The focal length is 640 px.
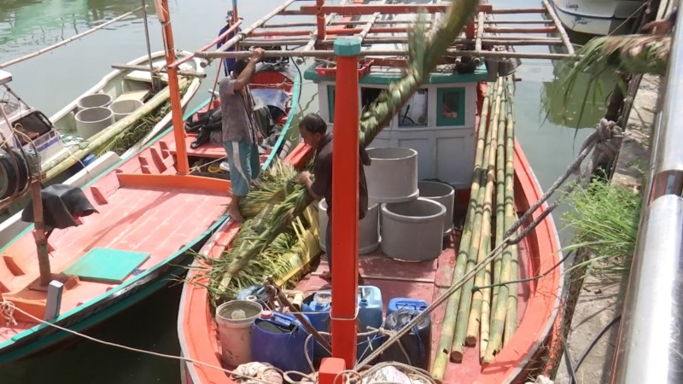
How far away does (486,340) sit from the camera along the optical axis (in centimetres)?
451

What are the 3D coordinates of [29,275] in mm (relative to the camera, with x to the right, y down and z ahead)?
(-2949, 787, 6004)

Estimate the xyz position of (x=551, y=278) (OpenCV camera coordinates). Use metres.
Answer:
(1.59, 0.66, 4.82)

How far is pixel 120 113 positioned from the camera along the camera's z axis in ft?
37.6

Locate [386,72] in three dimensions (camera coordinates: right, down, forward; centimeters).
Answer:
(44, -117, 620)

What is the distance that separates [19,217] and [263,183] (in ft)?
9.27

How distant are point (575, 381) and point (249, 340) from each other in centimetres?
240

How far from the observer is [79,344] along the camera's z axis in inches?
248

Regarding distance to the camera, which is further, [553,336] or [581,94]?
[581,94]

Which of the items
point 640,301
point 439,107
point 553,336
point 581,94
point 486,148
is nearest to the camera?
point 640,301

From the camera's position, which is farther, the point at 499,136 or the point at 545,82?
the point at 545,82

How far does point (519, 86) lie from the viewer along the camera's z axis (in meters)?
14.5

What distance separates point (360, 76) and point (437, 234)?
1.72 metres

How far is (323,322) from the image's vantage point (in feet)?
14.2

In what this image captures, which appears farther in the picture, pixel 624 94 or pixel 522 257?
pixel 522 257

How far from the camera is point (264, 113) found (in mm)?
9445

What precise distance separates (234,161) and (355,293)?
354cm

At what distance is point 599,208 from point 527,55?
7.70ft

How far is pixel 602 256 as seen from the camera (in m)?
2.80

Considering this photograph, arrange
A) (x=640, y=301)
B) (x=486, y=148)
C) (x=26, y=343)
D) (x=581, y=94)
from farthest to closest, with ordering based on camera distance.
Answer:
(x=581, y=94) → (x=486, y=148) → (x=26, y=343) → (x=640, y=301)

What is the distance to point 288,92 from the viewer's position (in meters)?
11.1

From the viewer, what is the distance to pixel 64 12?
25266 mm

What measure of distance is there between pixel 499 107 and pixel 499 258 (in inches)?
190
